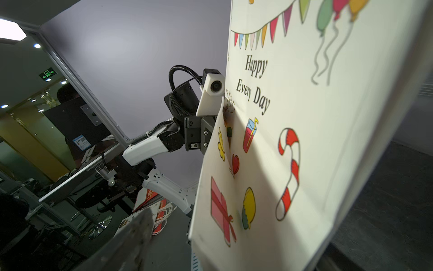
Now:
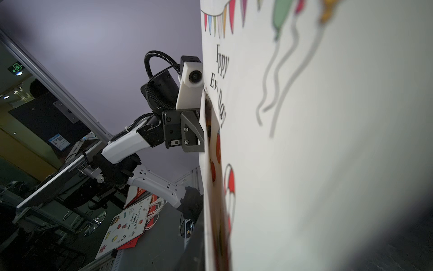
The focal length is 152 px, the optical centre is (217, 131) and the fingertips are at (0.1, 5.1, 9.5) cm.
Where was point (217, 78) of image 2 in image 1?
[248, 81]
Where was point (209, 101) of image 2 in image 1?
[231, 105]
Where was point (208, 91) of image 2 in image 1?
[232, 96]
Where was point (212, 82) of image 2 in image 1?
[239, 87]
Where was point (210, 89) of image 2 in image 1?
[236, 93]
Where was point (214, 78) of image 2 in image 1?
[241, 83]
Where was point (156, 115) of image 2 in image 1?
[177, 122]
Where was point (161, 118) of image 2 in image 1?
[181, 124]
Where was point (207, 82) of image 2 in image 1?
[231, 88]
